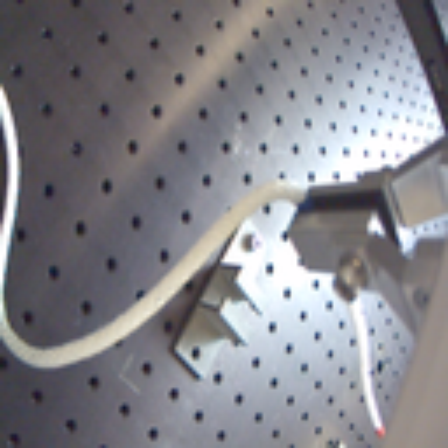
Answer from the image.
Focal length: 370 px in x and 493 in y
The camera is 8 inches above the table.
